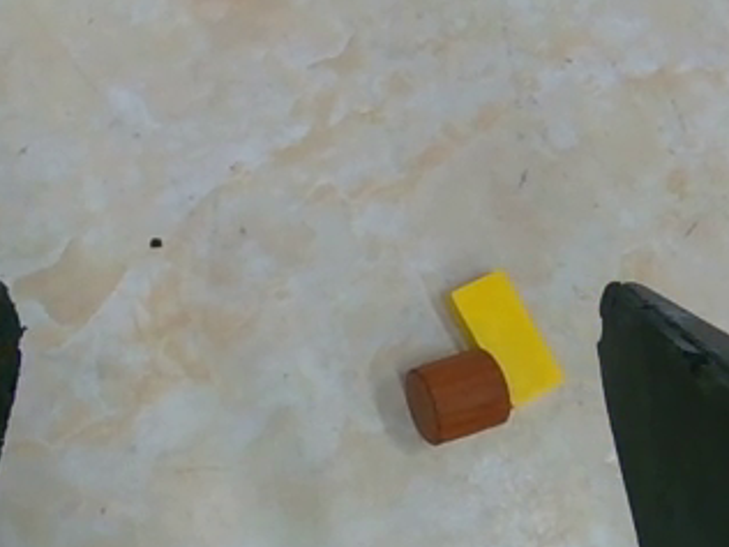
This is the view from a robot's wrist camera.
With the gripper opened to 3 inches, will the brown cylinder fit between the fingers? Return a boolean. true
